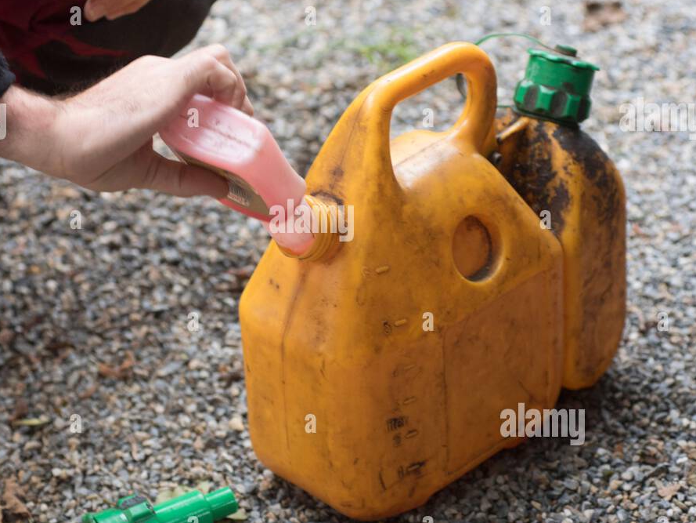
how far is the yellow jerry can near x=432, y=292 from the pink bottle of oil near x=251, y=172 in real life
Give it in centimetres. 15.7
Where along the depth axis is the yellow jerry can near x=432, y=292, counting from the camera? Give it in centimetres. 107.5
